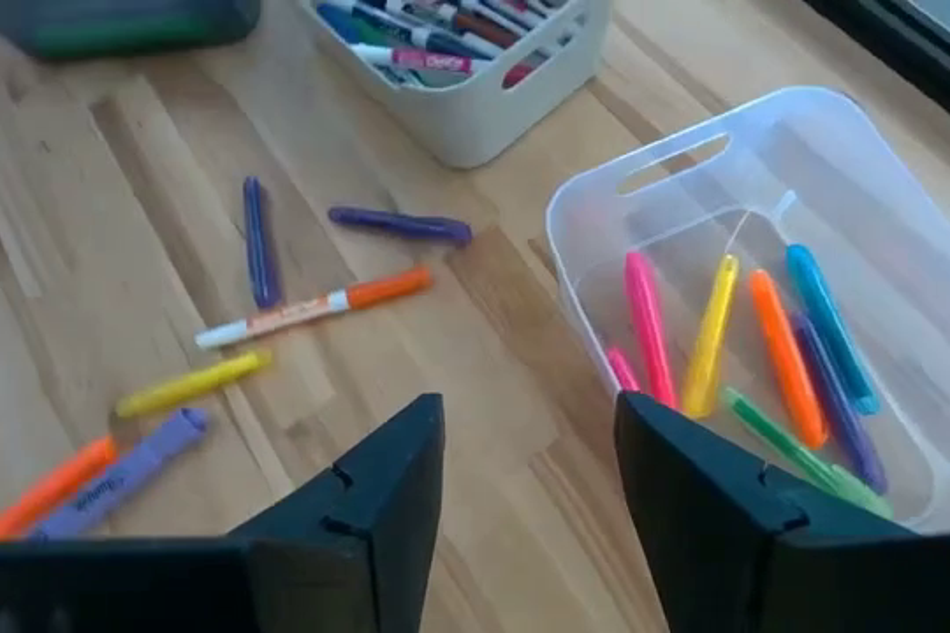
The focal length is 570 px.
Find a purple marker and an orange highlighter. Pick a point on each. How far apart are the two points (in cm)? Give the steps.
Purple marker: at (841, 414), depth: about 26.6 cm
Orange highlighter: at (785, 357), depth: about 27.2 cm
Gap across the image: about 3.5 cm
Depth gap = 27.2 - 26.6 = 0.6 cm
Straight-line distance = sqrt(gap across the image^2 + depth gap^2) = sqrt(3.5^2 + 0.6^2) = 3.6 cm
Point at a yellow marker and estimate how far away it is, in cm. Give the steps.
Pixel: (183, 387)
Edge pixels: (117, 414), (269, 355)
Apparent size = sqrt((269 - 117)^2 + (414 - 355)^2) = 163 px
Actual size: about 9.1 cm
Depth = focal length * actual size / apparent size = 570 * 9.1 / 163 = 31.8 cm
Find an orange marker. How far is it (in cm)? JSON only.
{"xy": [71, 475], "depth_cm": 30.1}
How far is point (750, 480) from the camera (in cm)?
7.0
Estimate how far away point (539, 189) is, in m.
0.328
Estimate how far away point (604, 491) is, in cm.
27.5
